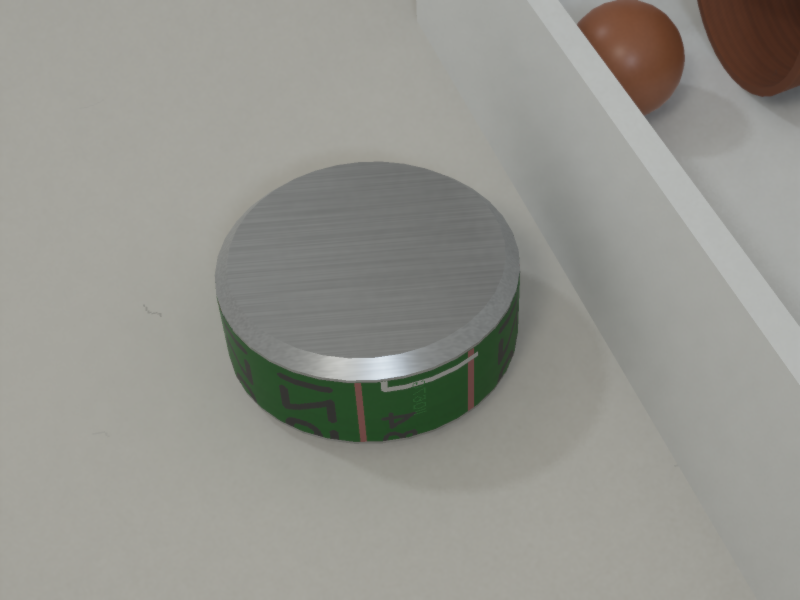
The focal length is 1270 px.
**Question:** Roughly how far is the can @ column 369, row 301 from the ball @ column 637, row 49 in the actual scene (cm)?
**Answer:** 13.5

**Question:** Distance of the can @ column 369, row 301 from the lens (cm)?
**Answer:** 33.7

**Question:** Not the pixel distance, the real one: how far is point column 731, row 223 from point column 373, row 435 (cm)?
**Answer:** 13.9

